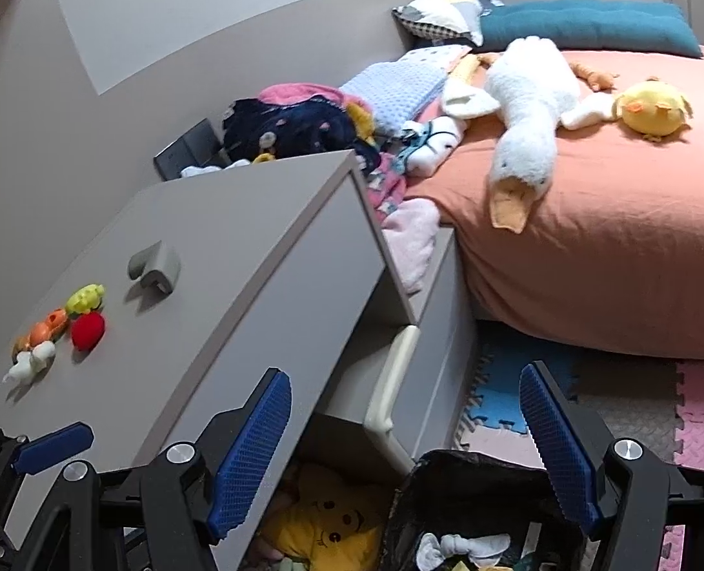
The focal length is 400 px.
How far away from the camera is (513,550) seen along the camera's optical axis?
62.8cm

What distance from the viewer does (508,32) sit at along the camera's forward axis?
1427 millimetres

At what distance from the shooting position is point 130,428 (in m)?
0.255

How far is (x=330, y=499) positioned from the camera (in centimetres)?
78.8

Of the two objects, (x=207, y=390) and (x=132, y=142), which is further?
(x=132, y=142)

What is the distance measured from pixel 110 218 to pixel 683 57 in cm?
212.7

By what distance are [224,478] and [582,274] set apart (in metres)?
0.817

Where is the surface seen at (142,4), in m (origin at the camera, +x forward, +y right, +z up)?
(0.593, -0.470, 0.575)

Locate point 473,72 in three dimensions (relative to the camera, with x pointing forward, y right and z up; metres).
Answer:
(1.355, 0.462, 0.847)

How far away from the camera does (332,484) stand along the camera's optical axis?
0.810 metres

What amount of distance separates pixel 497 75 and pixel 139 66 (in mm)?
896

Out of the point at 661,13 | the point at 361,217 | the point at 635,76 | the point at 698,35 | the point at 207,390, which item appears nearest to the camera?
the point at 207,390

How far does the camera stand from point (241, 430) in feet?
0.300

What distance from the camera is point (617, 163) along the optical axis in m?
0.700

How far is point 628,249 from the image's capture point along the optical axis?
0.633 m

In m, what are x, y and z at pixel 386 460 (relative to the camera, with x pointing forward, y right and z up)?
(0.638, 0.052, -0.303)

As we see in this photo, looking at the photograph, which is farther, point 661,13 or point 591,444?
point 661,13

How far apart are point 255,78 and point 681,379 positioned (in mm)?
1350

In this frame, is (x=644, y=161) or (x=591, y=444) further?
(x=644, y=161)

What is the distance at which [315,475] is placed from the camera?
82.4cm

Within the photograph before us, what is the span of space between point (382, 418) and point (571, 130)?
83.5 centimetres

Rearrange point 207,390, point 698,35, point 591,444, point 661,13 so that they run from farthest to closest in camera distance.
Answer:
point 698,35 → point 661,13 → point 207,390 → point 591,444

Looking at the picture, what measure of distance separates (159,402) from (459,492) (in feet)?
2.198
